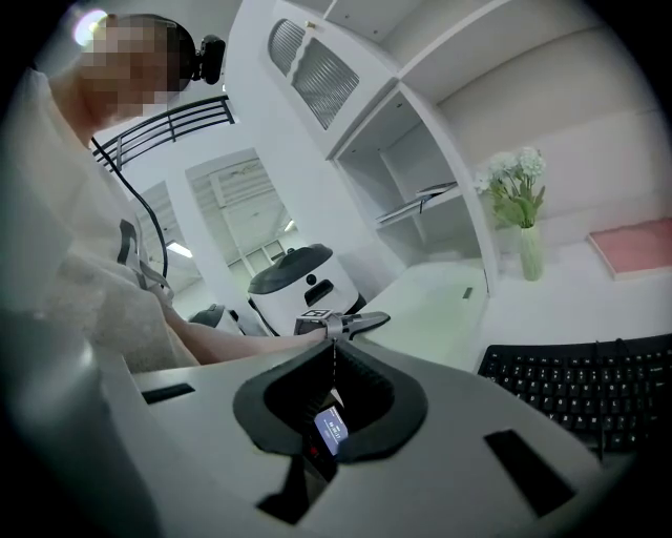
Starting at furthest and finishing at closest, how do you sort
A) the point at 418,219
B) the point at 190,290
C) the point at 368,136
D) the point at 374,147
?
the point at 190,290
the point at 418,219
the point at 374,147
the point at 368,136

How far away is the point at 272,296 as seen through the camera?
2.363 feet

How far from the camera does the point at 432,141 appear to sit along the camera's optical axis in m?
0.374

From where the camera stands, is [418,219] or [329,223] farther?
[329,223]

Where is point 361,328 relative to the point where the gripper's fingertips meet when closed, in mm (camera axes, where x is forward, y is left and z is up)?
(200, -61, -75)

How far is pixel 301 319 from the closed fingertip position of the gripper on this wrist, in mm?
228

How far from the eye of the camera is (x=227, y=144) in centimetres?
130.2

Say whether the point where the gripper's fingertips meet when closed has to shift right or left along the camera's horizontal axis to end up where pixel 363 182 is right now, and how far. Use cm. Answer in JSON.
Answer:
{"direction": "right", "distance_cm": 9.7}

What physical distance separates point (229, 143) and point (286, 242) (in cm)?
265.1

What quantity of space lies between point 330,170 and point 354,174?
19.08 inches

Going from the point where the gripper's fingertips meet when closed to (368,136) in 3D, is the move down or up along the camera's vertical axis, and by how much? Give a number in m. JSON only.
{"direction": "up", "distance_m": 0.402}

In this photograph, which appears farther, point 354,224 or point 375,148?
point 354,224

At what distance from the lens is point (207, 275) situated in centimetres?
115.6

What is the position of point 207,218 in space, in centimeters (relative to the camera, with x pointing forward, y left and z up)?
(238.1, 233.5, 85.9)

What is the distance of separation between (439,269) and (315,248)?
2.016 feet

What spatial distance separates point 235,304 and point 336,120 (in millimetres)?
1444

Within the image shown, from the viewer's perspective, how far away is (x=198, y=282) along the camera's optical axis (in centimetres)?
338.6

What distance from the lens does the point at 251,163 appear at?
5.938ft

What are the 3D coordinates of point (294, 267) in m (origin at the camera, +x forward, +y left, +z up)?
(0.751, 0.196, -0.011)

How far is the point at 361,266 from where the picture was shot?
106.1 centimetres

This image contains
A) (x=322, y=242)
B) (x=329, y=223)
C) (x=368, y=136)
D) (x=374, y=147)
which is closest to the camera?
(x=368, y=136)

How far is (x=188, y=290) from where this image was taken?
3251mm

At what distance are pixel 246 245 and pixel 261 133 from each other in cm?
266.1

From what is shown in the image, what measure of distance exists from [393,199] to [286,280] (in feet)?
1.870

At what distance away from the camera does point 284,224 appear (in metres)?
3.648

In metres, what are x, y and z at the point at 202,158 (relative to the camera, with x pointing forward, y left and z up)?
(1.172, 1.385, 1.113)
